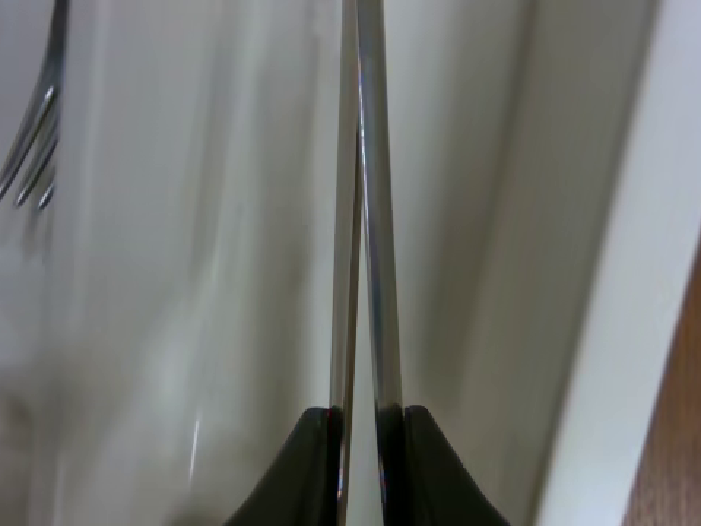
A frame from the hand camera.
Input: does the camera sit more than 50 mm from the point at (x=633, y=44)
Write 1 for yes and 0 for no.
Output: 1
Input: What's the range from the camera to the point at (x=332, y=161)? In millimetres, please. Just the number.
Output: 130
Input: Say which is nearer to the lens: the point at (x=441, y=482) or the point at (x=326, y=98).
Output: point at (x=441, y=482)
